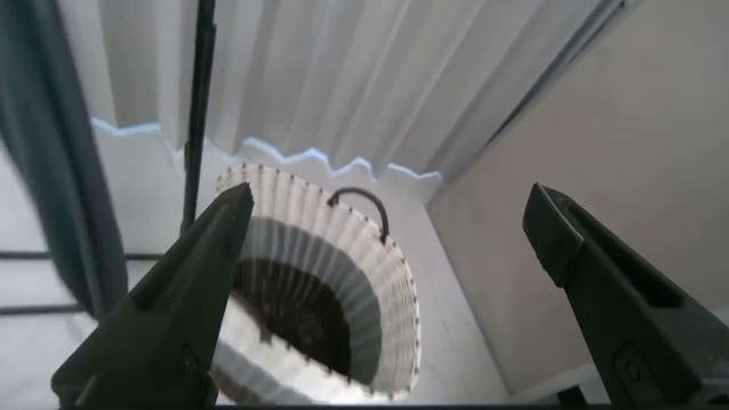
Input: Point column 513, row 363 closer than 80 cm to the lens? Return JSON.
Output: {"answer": false}
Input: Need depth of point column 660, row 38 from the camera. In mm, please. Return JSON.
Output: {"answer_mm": 931}
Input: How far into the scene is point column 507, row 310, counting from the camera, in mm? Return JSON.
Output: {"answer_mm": 1234}
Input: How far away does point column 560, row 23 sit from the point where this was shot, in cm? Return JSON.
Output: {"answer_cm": 127.8}
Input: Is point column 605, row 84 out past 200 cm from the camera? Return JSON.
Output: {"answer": false}
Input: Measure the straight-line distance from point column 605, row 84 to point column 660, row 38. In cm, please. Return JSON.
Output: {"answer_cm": 15.8}
